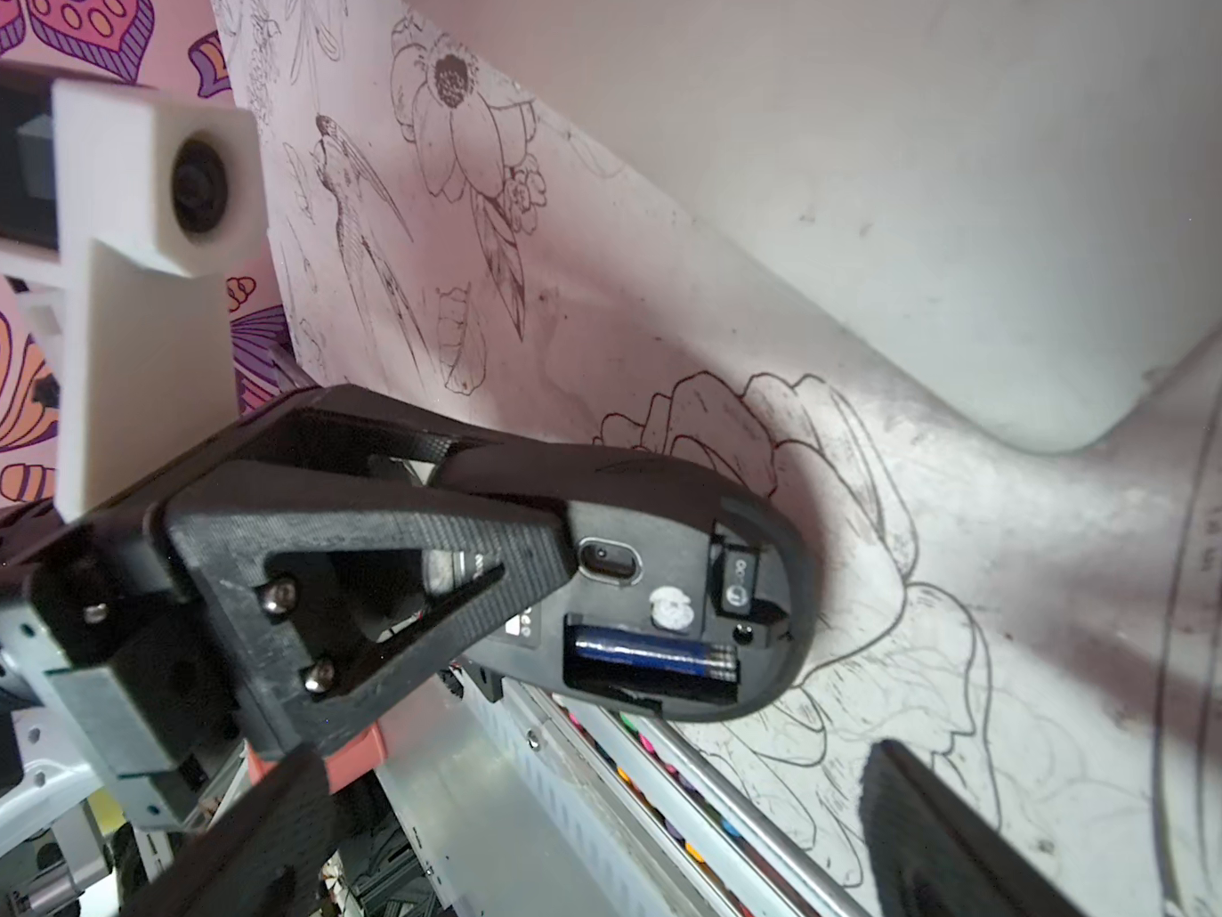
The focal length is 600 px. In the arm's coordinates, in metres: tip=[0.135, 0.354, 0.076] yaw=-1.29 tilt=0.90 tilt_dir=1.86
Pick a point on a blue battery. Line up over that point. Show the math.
Blue battery: pixel (611, 645)
Spot straight below the gripper: (813, 611)
Gap right in the picture ≈ -0.033 m
Gap up in the picture ≈ -0.017 m
Picture right, in the arm's axes = (cos(yaw), sin(yaw)) = (cos(-1.29), sin(-1.29)) = (0.277, -0.961)
Picture up, in the arm's axes = (-sin(yaw), cos(yaw)) = (0.961, 0.277)
Move = gap right · picture right + gap up · picture up = -0.033 · (0.277, -0.961) + (-0.017) · (0.961, 0.277) = (-0.025, 0.027) m
New position = tip + move = (0.135, 0.354) + (-0.025, 0.027) = (0.110, 0.381) m
Distance to move = √((-0.025)² + 0.027²) = 0.037 m
Lined up before the move (within 0.02 m)? 0.037 ≥ 0.02, so no
